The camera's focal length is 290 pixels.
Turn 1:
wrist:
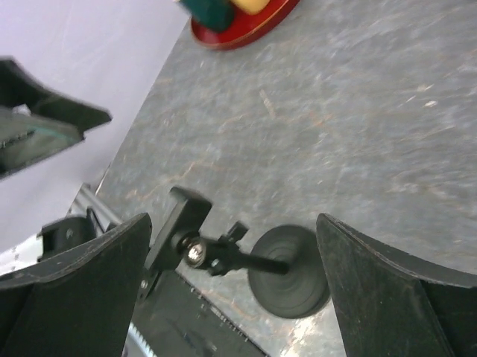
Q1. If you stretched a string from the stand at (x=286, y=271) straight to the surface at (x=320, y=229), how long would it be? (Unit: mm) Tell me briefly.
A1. Somewhere around 220 millimetres.

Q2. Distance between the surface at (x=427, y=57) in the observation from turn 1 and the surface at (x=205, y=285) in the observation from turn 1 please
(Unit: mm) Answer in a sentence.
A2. The distance is about 424 millimetres.

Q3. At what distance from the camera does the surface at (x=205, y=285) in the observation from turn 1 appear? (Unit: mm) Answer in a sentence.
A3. It's 433 millimetres away.

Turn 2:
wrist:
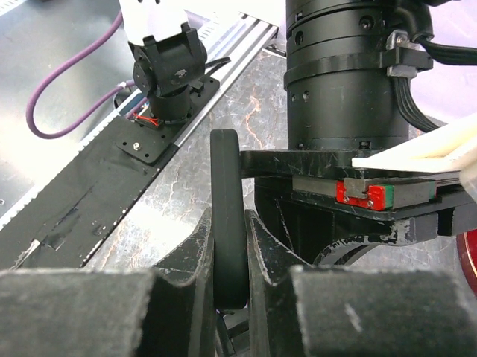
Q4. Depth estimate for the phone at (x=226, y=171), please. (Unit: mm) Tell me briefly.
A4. About 117 millimetres from the camera.

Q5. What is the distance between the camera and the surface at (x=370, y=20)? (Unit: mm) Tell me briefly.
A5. Close to 117 millimetres.

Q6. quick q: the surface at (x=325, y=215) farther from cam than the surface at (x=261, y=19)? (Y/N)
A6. N.

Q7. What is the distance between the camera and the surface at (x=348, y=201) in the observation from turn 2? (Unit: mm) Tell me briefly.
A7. Close to 104 millimetres.

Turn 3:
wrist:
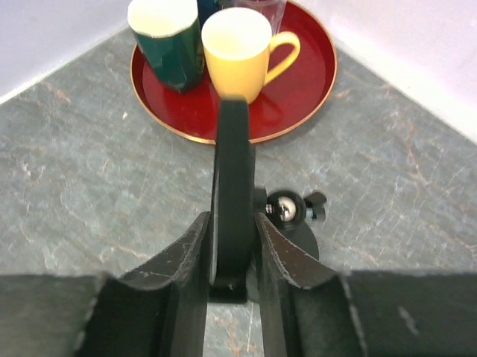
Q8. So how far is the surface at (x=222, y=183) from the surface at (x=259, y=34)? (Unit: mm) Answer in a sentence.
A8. I'd say 277 millimetres.

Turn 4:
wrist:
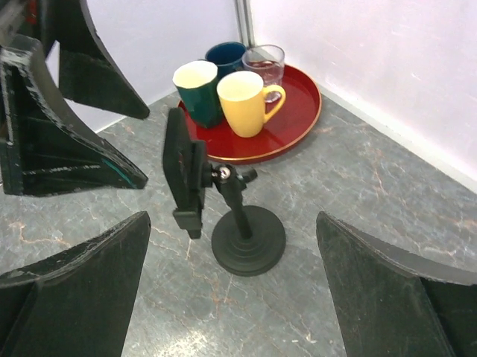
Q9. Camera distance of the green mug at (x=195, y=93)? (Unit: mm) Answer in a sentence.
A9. It's roughly 519 millimetres from the lens.

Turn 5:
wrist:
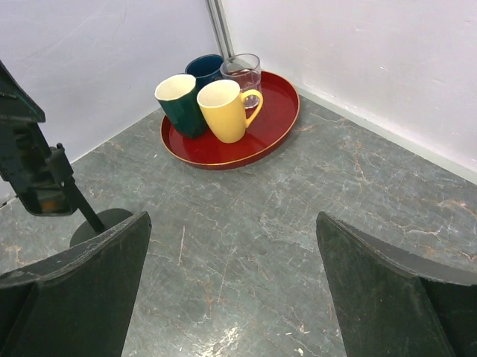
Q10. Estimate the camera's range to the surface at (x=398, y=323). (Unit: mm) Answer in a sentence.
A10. The surface at (x=398, y=323) sits about 76 millimetres away.

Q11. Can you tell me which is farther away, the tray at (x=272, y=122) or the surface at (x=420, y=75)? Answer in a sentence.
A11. The tray at (x=272, y=122) is further.

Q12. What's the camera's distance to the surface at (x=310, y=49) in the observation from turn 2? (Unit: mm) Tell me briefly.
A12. Estimated at 126 millimetres.

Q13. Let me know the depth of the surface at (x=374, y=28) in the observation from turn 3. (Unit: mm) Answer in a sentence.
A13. That's 434 millimetres.

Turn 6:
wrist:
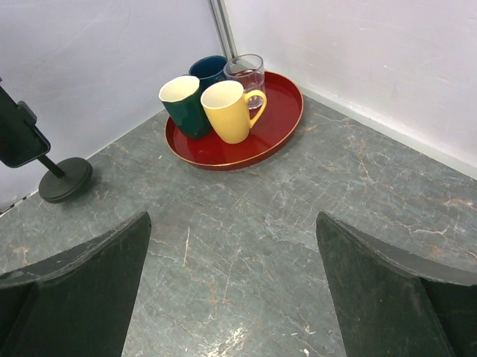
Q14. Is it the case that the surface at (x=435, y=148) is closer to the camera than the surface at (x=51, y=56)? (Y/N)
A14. Y.

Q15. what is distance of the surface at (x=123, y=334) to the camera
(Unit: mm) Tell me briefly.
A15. About 115 millimetres.

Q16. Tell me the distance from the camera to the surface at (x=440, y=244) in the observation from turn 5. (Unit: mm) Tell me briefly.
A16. Around 384 millimetres.

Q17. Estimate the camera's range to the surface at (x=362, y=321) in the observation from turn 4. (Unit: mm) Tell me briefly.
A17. Somewhere near 97 millimetres.

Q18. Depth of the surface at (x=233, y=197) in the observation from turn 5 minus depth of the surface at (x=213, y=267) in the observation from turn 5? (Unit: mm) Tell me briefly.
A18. Around 74 millimetres, I think.

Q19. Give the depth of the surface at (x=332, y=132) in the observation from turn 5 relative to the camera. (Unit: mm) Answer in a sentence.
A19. The depth is 552 millimetres.

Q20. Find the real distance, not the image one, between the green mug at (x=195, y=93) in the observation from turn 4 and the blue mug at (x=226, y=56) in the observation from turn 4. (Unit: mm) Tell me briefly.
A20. Close to 168 millimetres.

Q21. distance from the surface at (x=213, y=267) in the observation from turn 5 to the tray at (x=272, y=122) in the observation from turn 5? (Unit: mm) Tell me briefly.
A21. Straight line: 315 millimetres.

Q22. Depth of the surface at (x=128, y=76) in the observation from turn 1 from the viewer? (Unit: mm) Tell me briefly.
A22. About 754 millimetres from the camera.

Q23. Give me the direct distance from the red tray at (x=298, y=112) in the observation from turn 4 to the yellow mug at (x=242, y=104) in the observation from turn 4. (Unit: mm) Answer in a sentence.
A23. My estimate is 154 millimetres.

